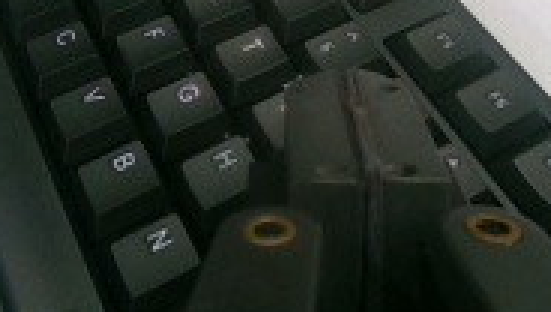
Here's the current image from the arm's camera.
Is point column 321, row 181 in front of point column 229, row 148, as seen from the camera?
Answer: Yes
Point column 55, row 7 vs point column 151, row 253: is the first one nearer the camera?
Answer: No
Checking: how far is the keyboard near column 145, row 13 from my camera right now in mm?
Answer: 158 mm
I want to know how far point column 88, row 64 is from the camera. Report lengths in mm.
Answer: 150 mm
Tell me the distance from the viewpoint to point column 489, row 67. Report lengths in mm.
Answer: 147 mm
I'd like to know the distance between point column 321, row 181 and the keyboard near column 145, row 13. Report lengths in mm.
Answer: 97 mm
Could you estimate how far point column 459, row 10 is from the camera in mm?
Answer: 157 mm
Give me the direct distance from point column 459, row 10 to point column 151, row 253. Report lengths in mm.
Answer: 92 mm
